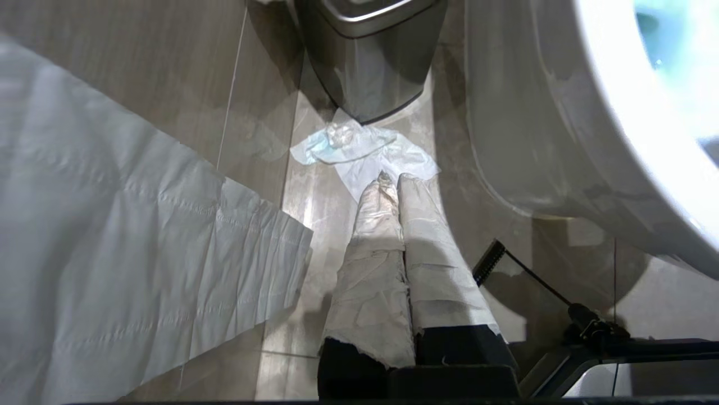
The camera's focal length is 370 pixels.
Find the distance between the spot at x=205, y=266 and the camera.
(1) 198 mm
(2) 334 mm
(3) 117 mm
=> 1
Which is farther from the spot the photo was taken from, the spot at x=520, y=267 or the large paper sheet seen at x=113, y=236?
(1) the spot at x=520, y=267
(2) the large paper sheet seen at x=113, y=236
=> 1
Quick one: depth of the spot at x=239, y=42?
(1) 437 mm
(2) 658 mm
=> 1
